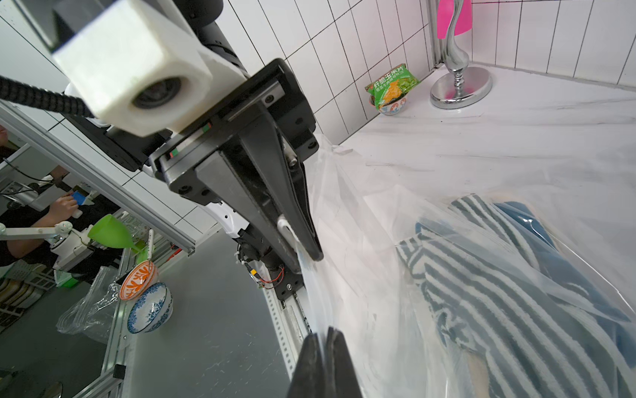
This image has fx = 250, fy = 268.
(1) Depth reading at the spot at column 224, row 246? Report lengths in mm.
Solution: 745
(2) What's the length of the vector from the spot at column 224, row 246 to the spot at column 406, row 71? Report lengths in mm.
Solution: 710
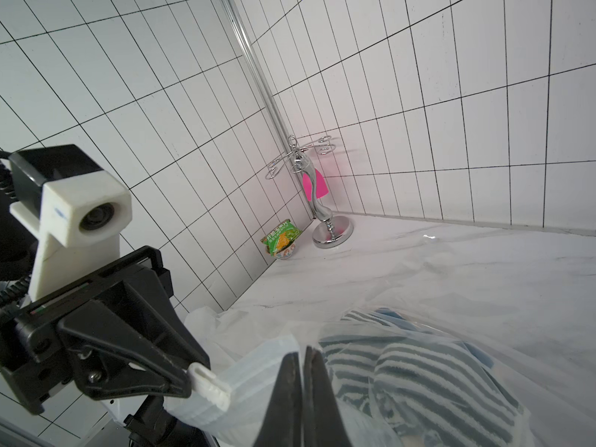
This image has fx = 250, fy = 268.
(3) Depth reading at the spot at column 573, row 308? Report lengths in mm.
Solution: 410
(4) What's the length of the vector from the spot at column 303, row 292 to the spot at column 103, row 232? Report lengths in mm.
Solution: 631
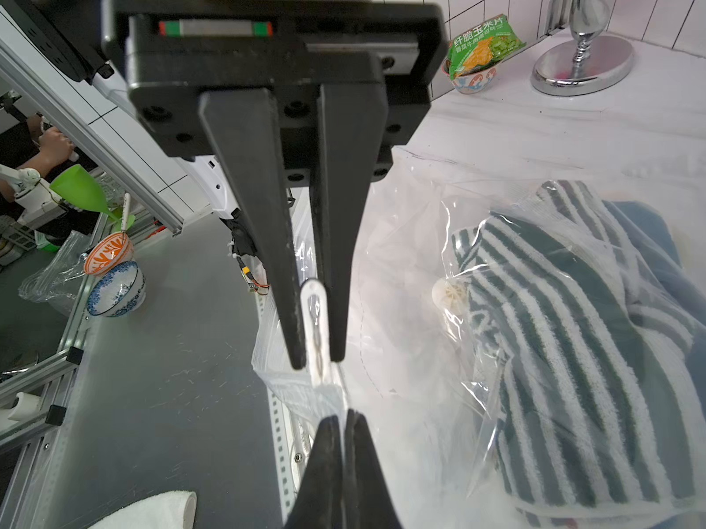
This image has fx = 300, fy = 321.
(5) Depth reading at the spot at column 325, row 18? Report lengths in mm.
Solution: 86
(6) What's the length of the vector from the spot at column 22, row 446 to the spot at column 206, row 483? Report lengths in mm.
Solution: 405
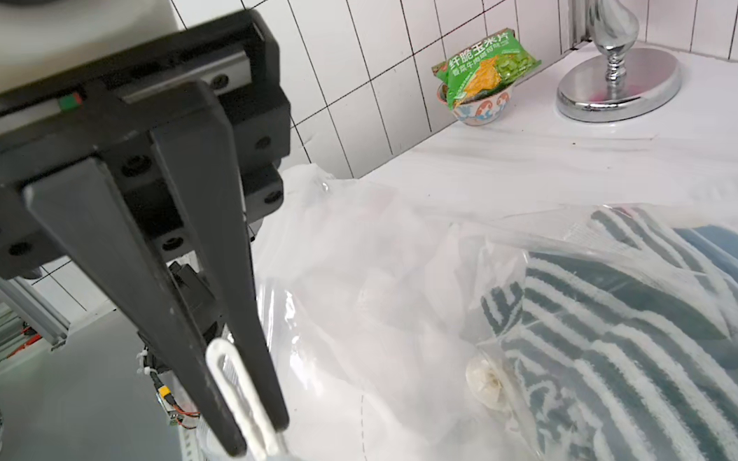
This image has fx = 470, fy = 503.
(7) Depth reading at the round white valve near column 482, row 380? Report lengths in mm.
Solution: 382
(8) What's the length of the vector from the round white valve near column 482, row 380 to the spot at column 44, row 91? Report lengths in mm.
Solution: 350
